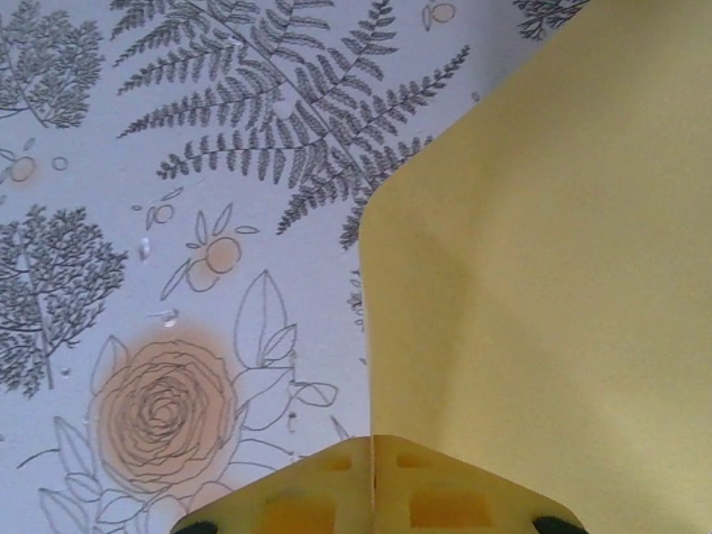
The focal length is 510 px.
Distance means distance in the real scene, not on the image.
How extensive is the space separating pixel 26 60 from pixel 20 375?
0.117 m

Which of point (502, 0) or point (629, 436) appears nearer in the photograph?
point (629, 436)

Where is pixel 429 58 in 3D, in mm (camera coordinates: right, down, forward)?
(22, -63, 152)

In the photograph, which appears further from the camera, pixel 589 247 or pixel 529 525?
pixel 589 247

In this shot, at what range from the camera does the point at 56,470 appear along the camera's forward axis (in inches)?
5.13

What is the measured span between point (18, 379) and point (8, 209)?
57 mm

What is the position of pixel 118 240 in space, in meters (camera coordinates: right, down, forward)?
(-0.070, -0.008, 0.151)

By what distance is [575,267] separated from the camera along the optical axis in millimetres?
119

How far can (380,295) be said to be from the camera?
5.10 inches

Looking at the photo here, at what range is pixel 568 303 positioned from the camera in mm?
117

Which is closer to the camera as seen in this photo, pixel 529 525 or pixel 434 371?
pixel 529 525

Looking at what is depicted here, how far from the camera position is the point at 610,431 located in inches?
4.21

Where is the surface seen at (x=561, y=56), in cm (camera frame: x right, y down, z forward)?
(5.8, -6.0, 14.2)

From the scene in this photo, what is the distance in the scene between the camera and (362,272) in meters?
0.133

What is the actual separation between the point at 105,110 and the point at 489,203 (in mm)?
129

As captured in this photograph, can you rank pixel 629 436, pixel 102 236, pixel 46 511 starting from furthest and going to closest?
1. pixel 102 236
2. pixel 46 511
3. pixel 629 436

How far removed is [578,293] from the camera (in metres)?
0.117

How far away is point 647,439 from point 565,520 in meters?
0.056

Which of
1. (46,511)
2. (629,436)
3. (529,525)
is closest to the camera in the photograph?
(529,525)

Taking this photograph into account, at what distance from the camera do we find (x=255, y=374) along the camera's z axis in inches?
5.08

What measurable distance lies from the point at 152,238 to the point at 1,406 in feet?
0.198

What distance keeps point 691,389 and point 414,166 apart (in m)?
0.085

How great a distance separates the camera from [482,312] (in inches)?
4.78
